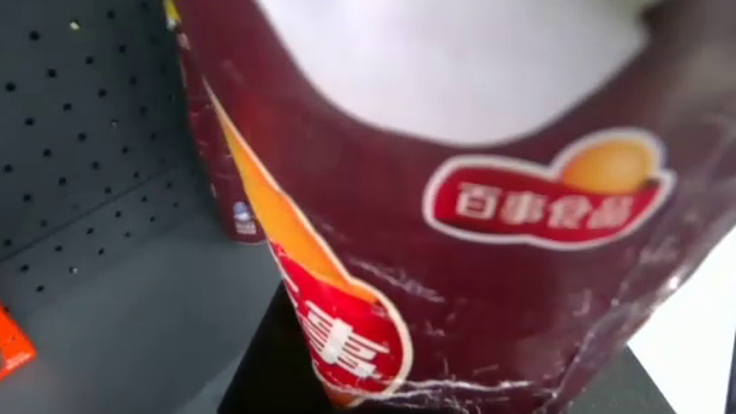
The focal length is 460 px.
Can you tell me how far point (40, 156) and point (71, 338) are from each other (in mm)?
127

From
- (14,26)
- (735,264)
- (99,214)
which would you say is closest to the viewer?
(14,26)

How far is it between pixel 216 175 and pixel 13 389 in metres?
0.189

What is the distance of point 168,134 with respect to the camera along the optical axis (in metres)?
0.384

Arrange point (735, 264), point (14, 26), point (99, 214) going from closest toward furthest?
point (14, 26) → point (99, 214) → point (735, 264)

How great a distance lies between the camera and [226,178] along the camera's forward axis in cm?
36.1

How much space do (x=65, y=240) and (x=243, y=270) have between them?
0.129 metres

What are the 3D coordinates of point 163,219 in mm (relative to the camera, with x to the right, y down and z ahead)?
(-178, 11, 410)

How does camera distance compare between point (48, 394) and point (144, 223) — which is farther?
point (144, 223)

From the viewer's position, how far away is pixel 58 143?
0.320 meters

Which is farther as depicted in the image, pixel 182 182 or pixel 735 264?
pixel 735 264

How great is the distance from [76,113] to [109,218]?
0.085 m

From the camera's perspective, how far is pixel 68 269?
1.162ft

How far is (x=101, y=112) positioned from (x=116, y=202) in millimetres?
72

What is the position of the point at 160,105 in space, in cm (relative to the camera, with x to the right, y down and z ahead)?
(-16.1, -7.9, 36.8)

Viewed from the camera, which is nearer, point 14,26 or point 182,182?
point 14,26

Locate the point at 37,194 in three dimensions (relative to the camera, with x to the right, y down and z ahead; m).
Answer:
(-0.224, -0.008, 0.320)

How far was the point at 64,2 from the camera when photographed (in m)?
0.287

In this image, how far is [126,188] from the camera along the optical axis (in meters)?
0.371

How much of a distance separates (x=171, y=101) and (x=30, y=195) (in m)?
0.119

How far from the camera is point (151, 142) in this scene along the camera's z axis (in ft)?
1.228

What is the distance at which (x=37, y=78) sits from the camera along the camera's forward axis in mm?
295

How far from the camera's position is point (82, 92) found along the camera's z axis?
0.320m
